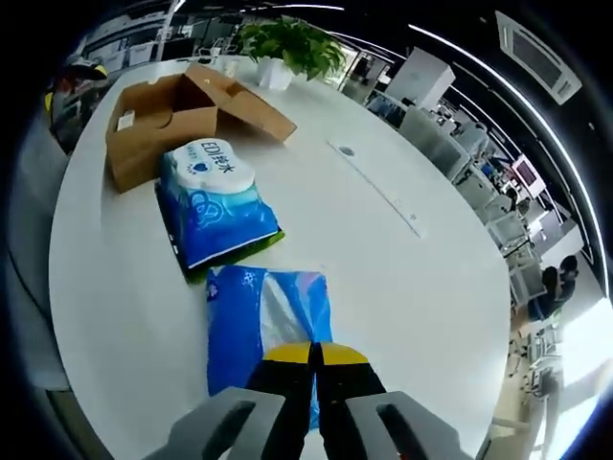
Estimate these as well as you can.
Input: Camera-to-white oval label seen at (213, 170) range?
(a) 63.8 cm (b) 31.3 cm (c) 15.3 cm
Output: c
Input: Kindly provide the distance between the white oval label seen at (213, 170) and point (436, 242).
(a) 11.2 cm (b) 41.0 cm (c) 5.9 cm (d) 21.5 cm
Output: b
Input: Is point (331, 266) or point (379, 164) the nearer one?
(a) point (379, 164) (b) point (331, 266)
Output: b
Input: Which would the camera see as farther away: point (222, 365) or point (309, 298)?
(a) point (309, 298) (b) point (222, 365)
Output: a
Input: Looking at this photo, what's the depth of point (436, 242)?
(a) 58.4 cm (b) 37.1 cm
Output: b
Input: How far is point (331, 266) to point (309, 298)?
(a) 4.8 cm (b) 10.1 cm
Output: b
